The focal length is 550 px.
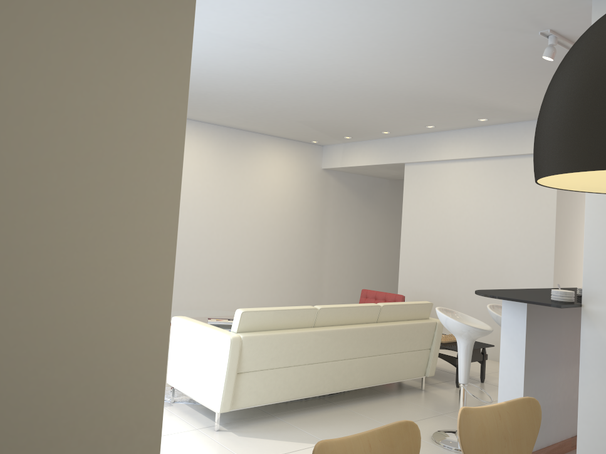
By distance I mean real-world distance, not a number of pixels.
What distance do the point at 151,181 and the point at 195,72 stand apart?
4151mm

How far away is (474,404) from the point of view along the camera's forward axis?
17.9 feet

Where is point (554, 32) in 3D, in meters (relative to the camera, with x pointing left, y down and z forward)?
(-1.92, -1.49, 4.18)

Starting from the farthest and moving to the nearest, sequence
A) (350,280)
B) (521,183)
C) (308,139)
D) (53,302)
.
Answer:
(350,280)
(308,139)
(521,183)
(53,302)

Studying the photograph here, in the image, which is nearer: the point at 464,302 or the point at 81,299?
the point at 81,299

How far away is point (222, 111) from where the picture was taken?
7.82 metres

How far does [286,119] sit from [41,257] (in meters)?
6.52

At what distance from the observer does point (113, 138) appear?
6.53 ft

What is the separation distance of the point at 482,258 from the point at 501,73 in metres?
3.17

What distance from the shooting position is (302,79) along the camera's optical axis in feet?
19.4

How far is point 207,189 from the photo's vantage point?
883 centimetres

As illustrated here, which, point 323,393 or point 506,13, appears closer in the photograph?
point 506,13

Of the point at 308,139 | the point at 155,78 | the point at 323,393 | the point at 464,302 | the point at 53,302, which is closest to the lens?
the point at 53,302

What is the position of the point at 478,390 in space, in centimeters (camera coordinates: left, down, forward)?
(-186, 173, 598)

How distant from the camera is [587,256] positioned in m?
3.50

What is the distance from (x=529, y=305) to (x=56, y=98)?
133 inches

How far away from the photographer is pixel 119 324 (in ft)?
6.67

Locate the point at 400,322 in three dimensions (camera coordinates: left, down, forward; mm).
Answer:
(-944, 918, 5424)

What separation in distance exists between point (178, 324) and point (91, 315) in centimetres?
288

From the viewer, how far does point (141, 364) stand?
2.09m

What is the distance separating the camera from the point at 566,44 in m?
4.41

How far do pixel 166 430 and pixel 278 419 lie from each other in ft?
3.03
